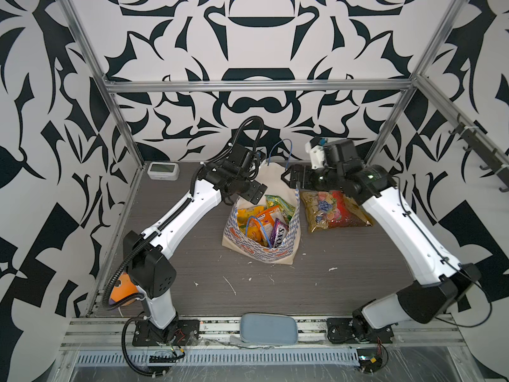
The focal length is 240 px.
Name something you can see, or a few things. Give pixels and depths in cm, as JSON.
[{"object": "grey-blue pouch", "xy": [256, 329], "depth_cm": 73.3}]
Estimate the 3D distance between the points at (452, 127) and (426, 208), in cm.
30.2
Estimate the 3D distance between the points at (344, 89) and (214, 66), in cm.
53.2
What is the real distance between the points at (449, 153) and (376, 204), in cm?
55.3
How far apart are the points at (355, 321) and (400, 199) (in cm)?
39.9
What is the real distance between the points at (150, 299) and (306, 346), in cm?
50.3
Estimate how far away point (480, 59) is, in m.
0.696
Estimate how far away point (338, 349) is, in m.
0.725
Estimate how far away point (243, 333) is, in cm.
72.5
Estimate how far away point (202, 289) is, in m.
0.856
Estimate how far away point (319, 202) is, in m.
1.005
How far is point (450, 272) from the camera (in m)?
0.412
